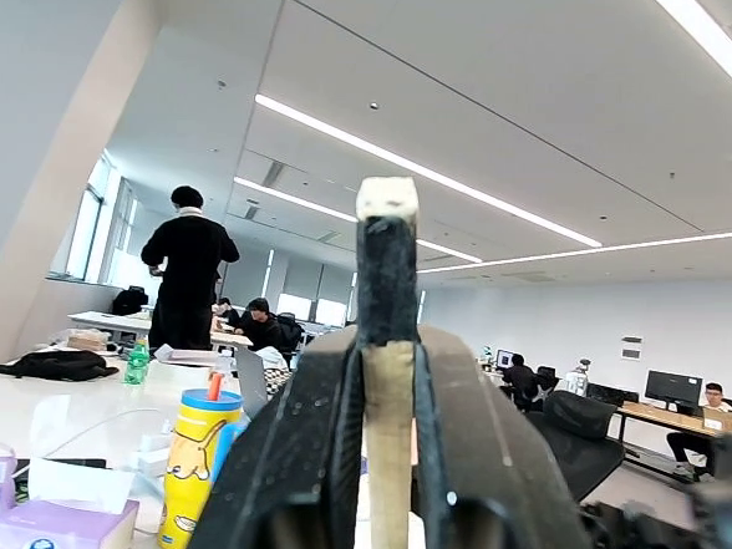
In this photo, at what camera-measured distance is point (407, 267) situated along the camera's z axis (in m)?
0.075

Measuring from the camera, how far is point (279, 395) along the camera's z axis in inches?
2.52

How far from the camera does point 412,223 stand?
7.5 centimetres

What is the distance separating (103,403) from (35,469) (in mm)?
688

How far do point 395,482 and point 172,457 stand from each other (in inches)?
20.65

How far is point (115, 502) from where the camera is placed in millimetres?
447

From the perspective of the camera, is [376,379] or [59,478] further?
[59,478]

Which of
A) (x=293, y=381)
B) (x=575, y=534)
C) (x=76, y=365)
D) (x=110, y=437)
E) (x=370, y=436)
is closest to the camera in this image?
(x=575, y=534)

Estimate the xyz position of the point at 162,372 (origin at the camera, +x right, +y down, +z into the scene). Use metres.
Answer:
(-0.743, 0.362, 1.390)

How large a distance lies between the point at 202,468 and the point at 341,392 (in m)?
0.536

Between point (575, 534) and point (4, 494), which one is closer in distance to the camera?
point (575, 534)

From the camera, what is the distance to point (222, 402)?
1.679 feet

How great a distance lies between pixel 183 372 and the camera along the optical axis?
4.640 feet

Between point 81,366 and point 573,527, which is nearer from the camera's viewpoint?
point 573,527

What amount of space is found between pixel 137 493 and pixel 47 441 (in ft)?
0.922

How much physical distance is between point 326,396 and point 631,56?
2.607 metres

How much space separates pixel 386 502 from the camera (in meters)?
0.095

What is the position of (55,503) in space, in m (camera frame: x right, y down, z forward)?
(-0.368, 0.271, 0.436)

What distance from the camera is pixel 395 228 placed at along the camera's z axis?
7.4 cm

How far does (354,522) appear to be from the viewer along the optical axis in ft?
0.222

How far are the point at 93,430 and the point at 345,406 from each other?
1045 mm

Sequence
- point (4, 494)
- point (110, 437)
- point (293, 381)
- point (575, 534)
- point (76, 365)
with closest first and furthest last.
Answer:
point (575, 534) → point (293, 381) → point (4, 494) → point (110, 437) → point (76, 365)

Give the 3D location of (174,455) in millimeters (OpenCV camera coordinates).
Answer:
(-257, 243, 500)
